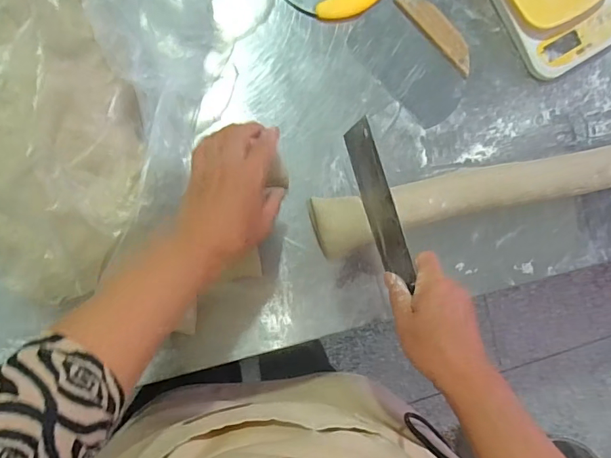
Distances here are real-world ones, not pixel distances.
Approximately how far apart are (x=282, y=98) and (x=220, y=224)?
0.730ft

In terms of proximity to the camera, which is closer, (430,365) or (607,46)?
(430,365)

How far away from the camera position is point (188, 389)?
0.689m

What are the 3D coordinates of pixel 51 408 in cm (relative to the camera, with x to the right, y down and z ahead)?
(-15.8, 11.2, 28.3)

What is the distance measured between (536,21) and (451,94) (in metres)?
0.140

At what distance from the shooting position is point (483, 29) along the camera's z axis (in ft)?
1.949

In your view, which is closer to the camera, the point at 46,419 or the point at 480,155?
the point at 46,419

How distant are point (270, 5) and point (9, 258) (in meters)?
0.398

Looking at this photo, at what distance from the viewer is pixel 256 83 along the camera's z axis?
55.9 centimetres

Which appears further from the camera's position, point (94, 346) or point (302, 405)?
point (302, 405)

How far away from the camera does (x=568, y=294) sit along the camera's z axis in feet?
4.747

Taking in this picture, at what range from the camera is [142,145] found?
1.579 ft

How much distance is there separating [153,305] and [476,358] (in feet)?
0.900

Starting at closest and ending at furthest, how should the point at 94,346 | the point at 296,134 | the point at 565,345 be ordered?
1. the point at 94,346
2. the point at 296,134
3. the point at 565,345

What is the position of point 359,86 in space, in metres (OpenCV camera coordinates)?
(0.066, -0.175, 0.570)

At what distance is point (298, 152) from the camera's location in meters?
0.560

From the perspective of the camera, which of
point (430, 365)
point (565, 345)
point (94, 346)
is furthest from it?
point (565, 345)

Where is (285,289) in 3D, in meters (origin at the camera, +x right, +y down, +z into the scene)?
(-0.025, 0.075, 0.561)

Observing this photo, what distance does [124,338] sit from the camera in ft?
1.080

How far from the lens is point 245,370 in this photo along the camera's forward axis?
1.292 m

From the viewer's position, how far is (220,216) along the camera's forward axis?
16.17 inches

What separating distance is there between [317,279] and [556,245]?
0.322 m

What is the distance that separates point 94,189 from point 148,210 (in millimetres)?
54
